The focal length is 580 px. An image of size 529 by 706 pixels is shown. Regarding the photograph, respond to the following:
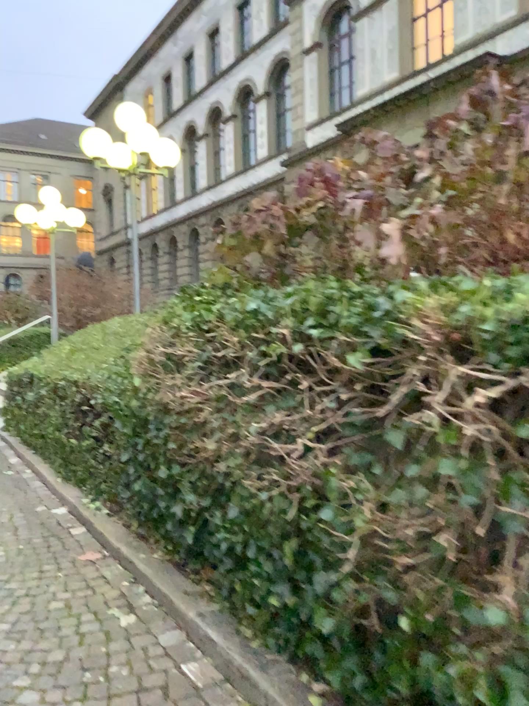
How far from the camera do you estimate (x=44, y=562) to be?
11.7 ft

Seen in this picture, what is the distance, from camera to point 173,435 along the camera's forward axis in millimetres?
3146

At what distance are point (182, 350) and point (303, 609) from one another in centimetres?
157

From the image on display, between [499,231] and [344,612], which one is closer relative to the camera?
[344,612]

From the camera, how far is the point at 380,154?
11.2 feet

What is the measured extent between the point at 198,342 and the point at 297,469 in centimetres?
127

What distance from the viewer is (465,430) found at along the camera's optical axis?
172 centimetres

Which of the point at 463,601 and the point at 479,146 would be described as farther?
the point at 479,146

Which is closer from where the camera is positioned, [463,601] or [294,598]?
[463,601]

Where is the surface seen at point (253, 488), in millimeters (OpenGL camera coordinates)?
(-42, -608, -2486)

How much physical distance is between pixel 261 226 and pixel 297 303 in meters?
0.85

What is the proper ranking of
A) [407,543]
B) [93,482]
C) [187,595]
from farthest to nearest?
[93,482] > [187,595] > [407,543]

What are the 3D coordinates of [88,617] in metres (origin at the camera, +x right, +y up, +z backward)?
(-0.86, -1.33, -2.86)

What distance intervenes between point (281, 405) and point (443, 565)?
3.44 ft

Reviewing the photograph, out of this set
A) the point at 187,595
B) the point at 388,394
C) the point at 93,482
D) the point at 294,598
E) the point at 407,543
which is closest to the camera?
the point at 407,543

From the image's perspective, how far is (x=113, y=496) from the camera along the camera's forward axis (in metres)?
4.28

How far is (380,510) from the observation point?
6.75ft

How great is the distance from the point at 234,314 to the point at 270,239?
0.81 meters

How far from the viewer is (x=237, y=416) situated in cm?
273

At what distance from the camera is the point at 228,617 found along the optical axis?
2.60 metres

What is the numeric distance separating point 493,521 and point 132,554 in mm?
2349

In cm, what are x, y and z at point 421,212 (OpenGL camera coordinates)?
(76, 64, -279)

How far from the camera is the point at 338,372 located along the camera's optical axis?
2.34m
